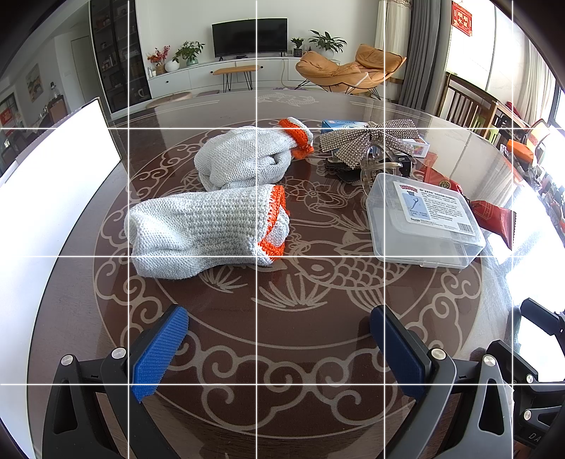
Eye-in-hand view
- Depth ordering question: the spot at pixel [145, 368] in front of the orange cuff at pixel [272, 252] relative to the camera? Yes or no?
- yes
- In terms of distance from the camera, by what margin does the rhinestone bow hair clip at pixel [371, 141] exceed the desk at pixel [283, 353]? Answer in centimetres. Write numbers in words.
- six centimetres
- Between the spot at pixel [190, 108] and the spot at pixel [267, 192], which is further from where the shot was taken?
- the spot at pixel [190, 108]
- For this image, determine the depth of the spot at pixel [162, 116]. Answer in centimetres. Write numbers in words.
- thirty-six centimetres
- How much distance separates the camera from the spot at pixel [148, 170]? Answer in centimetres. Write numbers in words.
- twenty-three centimetres
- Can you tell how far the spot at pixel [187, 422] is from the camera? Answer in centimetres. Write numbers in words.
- nine centimetres
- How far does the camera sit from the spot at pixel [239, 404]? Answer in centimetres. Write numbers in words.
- ten centimetres
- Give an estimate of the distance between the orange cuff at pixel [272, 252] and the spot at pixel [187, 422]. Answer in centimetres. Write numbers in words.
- twelve centimetres
